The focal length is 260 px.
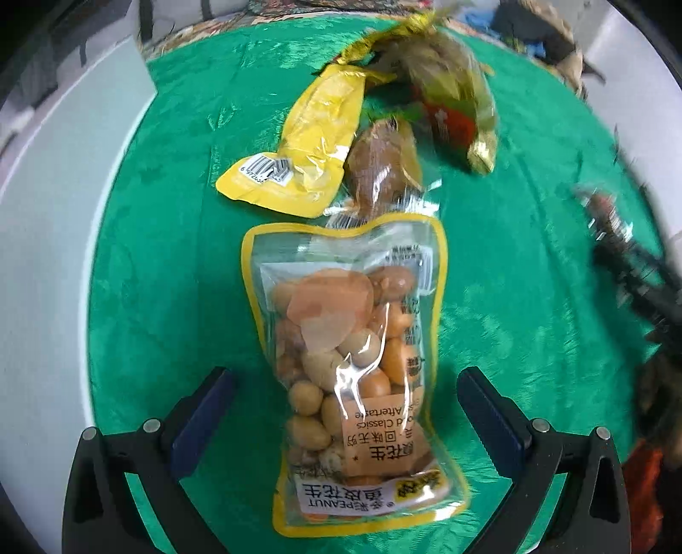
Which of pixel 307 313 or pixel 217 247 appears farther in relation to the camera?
pixel 217 247

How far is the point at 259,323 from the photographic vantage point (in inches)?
4.66

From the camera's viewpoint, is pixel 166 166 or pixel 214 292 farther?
pixel 166 166

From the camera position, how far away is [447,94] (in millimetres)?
128

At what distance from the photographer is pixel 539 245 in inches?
5.78

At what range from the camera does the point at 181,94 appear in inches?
7.09

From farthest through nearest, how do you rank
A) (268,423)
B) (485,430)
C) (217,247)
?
(217,247) → (268,423) → (485,430)

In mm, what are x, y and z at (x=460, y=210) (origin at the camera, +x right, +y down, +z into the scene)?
(73, -52, 148)

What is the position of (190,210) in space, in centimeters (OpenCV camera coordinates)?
(-9.6, -5.2, 13.9)

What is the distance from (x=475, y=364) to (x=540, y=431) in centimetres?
6.7

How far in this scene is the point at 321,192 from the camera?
0.129 m

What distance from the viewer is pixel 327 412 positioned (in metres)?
0.088

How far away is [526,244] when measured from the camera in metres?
0.146

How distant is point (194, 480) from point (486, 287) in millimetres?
196

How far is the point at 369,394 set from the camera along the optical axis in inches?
3.50

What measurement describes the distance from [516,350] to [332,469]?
117mm

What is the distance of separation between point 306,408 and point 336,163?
123mm

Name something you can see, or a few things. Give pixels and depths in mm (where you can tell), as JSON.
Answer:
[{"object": "yellow pouch", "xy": [307, 141], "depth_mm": 135}, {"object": "brown pack", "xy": [380, 166]}, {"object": "peanut bag", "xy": [354, 375], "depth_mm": 91}]
